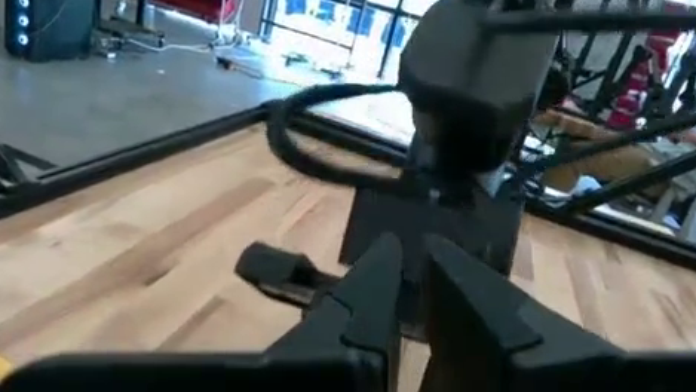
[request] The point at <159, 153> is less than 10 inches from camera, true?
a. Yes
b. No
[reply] b
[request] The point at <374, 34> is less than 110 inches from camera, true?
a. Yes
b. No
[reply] b
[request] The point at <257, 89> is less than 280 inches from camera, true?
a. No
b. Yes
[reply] b
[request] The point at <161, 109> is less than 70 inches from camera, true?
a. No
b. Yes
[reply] a
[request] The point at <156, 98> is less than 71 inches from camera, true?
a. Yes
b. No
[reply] b
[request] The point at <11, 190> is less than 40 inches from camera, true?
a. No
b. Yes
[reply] b
